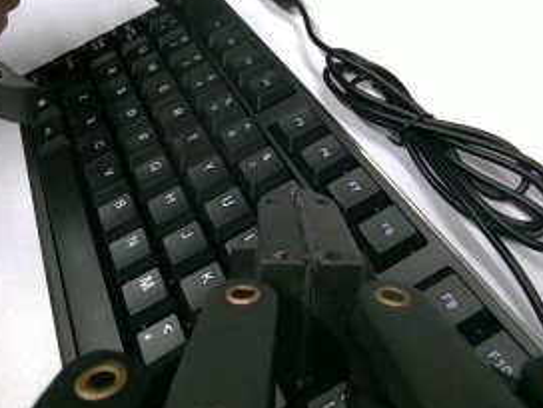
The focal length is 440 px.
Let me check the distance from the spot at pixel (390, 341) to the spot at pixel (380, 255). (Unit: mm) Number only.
79
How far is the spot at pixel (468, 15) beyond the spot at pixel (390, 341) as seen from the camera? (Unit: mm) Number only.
163
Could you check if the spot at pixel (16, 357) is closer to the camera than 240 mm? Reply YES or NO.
YES
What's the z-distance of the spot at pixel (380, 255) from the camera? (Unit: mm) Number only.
137
